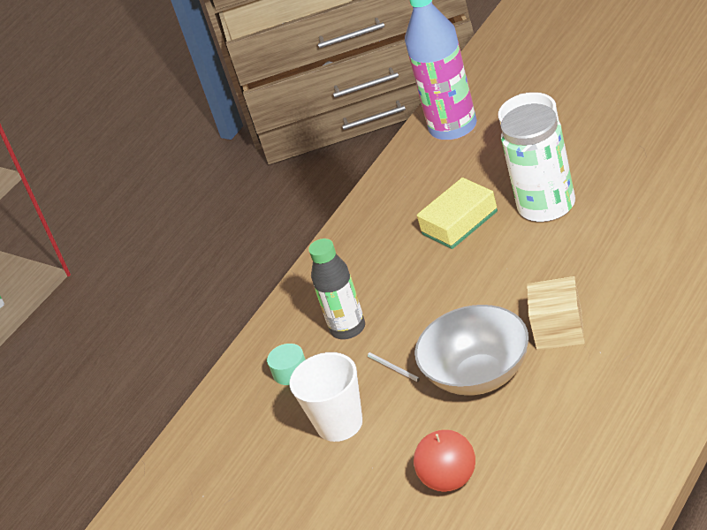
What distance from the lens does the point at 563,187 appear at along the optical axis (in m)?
2.12

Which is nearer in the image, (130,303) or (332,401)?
(332,401)

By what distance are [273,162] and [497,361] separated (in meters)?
1.88

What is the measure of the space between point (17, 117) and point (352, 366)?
2.50 meters

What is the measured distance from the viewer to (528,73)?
2405 mm

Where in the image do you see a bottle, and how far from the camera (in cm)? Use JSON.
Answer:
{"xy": [335, 291], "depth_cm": 202.6}

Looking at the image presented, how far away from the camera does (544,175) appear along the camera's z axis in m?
2.10

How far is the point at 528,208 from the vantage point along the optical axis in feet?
7.03

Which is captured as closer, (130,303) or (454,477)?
(454,477)

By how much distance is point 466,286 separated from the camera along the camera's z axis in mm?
2097

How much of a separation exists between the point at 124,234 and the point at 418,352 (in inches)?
74.33

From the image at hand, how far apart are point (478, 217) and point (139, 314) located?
1501 millimetres

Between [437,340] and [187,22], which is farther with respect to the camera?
[187,22]

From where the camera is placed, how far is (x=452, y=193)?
2186 millimetres

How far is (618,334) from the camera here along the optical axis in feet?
6.47

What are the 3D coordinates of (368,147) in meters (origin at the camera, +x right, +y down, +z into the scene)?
(0.033, -0.262, 3.776)

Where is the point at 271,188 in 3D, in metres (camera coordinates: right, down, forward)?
(-0.181, -0.170, 3.748)

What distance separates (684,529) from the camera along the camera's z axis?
2.77m
